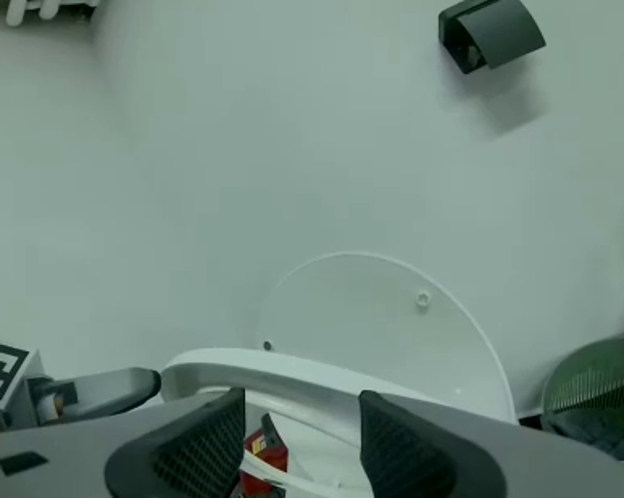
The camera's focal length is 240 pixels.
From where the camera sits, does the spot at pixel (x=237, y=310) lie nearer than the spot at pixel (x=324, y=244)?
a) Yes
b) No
b) No

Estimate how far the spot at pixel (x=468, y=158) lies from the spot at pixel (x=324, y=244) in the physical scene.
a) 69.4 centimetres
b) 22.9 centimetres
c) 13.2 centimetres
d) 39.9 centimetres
d) 39.9 centimetres

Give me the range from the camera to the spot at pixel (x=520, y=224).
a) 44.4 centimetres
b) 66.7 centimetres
a) 44.4 centimetres

